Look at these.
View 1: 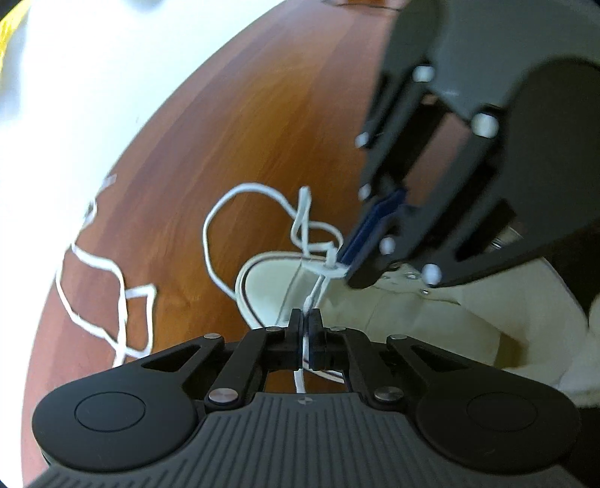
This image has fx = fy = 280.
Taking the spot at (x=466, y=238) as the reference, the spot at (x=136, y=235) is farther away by 26.8 centimetres.
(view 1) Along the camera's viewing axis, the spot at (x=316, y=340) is 11.3 centimetres out.
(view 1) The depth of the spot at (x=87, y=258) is 34.8 centimetres.
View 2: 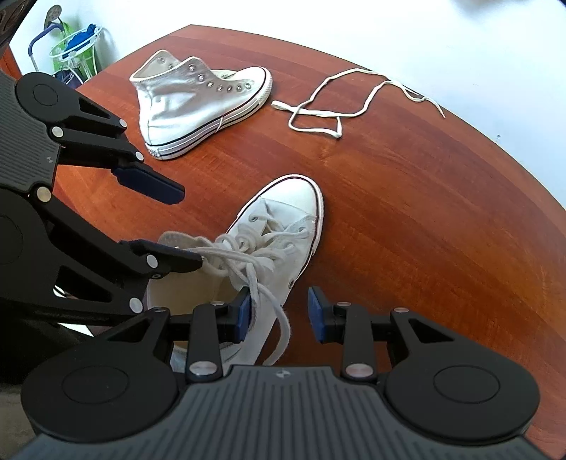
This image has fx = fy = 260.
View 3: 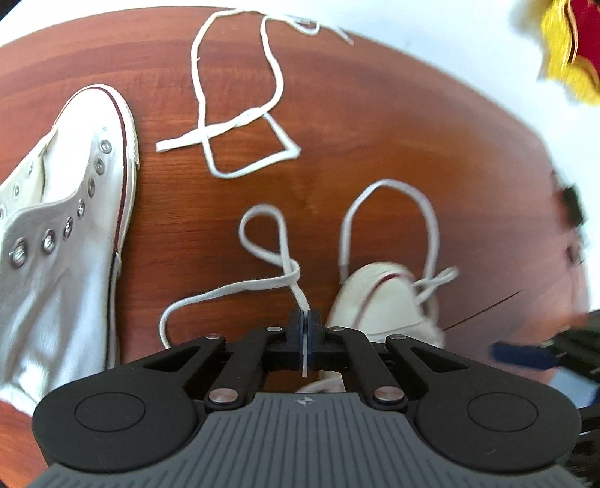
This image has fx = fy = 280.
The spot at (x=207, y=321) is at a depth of 18.7 centimetres.
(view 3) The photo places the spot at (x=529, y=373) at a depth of 34.9 centimetres.
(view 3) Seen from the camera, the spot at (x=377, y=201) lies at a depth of 28.3 centimetres.
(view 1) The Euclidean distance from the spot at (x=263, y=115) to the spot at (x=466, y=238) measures 39.9 centimetres.
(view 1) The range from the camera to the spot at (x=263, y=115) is 39.8 centimetres.
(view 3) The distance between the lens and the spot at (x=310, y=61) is 31.3 centimetres.
